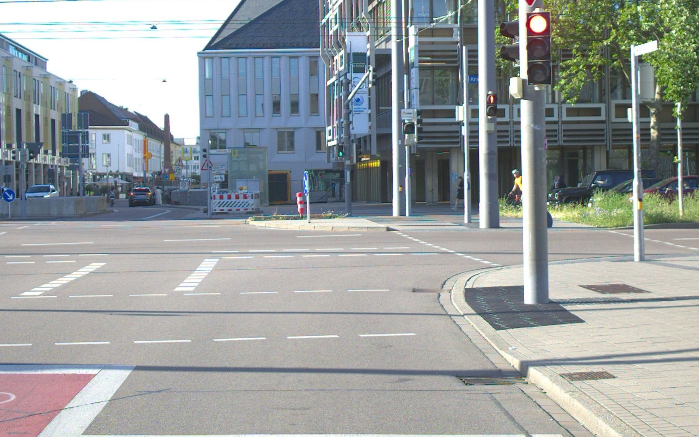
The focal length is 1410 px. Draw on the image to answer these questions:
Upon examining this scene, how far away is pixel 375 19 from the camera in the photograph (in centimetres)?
7380

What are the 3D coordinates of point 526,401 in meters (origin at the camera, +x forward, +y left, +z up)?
(9.56, -1.20, -1.23)

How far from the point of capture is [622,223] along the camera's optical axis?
113ft

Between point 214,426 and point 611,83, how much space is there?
6586cm

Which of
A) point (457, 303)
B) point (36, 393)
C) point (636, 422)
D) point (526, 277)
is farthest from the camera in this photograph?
point (526, 277)

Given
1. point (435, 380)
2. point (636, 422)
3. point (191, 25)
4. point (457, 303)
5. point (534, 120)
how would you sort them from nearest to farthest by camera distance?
1. point (636, 422)
2. point (435, 380)
3. point (457, 303)
4. point (191, 25)
5. point (534, 120)

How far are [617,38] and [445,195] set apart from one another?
1609cm

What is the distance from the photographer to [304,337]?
13197mm

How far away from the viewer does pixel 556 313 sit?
15259mm

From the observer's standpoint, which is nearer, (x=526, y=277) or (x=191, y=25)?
(x=526, y=277)

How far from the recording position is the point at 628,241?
99.0ft

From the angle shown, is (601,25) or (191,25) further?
(601,25)

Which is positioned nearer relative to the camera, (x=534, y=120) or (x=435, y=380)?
(x=435, y=380)

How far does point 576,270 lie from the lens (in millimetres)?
21698

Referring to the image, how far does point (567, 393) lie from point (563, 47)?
54.6m

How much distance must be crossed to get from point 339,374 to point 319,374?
0.15m

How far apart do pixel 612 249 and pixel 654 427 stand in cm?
2012

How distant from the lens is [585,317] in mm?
14324

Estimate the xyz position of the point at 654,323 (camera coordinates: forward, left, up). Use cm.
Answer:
(1358, -295, -100)

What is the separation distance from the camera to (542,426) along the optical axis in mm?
8575

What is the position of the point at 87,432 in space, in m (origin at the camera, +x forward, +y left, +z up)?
(8.25, 1.53, -1.24)

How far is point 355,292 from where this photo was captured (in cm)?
1788

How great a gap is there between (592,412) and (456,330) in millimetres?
5087
